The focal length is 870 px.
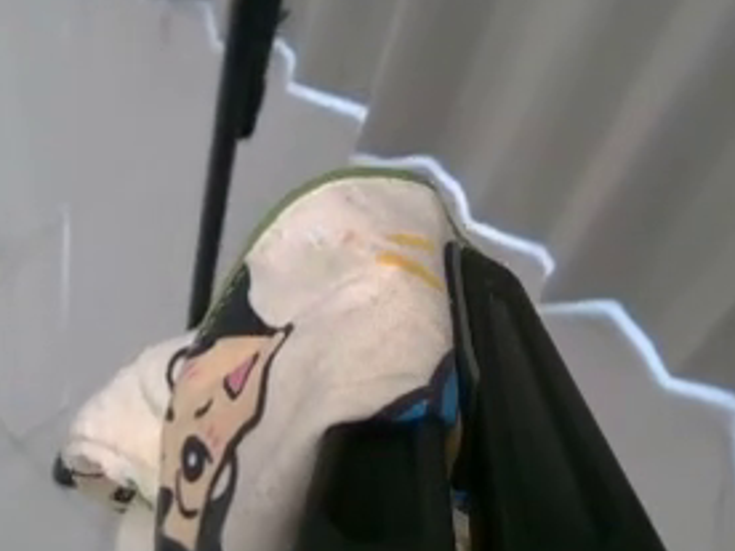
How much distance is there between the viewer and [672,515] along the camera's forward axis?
122.6cm

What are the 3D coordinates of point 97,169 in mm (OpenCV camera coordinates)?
(-428, -168, 1362)

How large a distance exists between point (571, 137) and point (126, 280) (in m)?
0.693

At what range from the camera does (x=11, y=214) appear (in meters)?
1.265

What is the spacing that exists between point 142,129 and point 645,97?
0.801 meters

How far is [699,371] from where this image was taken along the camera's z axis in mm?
1335

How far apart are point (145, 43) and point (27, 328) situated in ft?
2.141

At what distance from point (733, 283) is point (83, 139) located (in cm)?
102.3

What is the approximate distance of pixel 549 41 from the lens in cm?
124.0

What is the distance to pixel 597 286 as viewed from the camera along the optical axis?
1381 millimetres

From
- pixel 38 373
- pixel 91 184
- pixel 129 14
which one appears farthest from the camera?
pixel 129 14

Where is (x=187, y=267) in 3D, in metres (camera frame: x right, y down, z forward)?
(-0.269, -0.011, 1.285)

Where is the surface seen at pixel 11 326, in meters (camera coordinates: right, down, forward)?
(-0.479, 0.069, 1.149)

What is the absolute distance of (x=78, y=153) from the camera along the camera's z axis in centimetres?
137.3

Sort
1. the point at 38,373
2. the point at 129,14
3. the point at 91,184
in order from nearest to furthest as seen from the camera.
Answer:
the point at 38,373 < the point at 91,184 < the point at 129,14

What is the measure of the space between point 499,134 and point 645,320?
0.380 m

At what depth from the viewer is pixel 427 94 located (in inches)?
56.13

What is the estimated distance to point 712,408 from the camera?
1.353 meters

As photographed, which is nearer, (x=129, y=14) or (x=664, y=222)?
(x=664, y=222)

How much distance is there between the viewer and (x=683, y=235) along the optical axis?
1.260m

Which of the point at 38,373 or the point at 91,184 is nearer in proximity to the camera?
the point at 38,373

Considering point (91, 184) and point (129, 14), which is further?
point (129, 14)

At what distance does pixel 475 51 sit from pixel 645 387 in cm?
59.2
